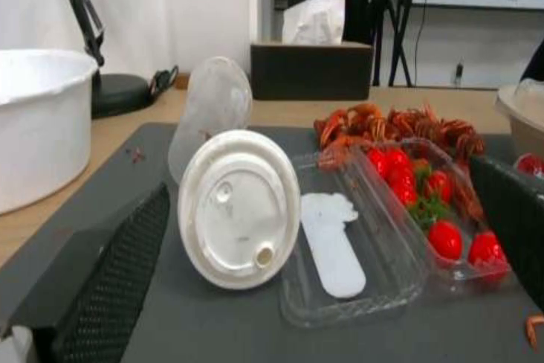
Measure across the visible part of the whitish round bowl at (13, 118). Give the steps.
Actual span ~ 18.0 cm
Endpoints: (13, 50), (13, 209)
Span in pixels = 209 - 50 = 159 px
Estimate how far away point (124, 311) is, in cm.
8.9
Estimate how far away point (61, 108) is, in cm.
38.8
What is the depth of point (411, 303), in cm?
27.3
